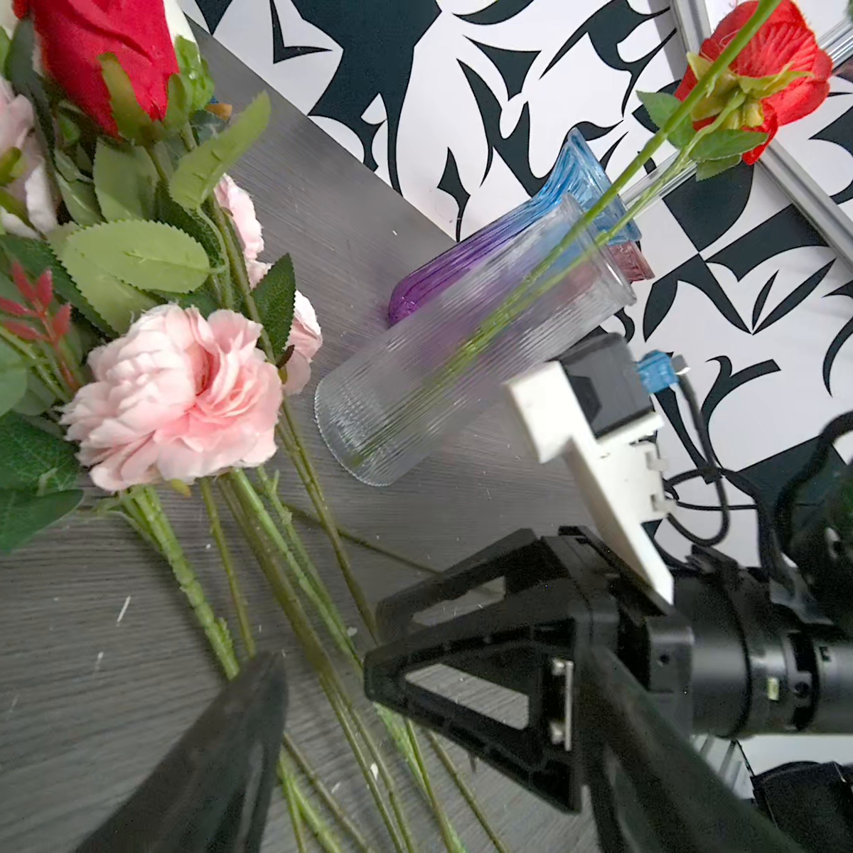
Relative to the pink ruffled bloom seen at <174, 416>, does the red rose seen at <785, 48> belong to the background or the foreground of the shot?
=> The background.
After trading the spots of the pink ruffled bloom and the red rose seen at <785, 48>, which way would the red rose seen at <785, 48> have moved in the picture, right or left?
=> Left.
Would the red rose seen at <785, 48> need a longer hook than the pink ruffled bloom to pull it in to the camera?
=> Yes.
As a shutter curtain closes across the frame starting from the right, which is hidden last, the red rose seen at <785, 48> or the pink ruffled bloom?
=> The pink ruffled bloom.
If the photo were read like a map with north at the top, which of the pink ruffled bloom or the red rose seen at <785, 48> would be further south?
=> The pink ruffled bloom.
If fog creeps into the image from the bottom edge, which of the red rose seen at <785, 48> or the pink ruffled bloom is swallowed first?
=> The pink ruffled bloom.
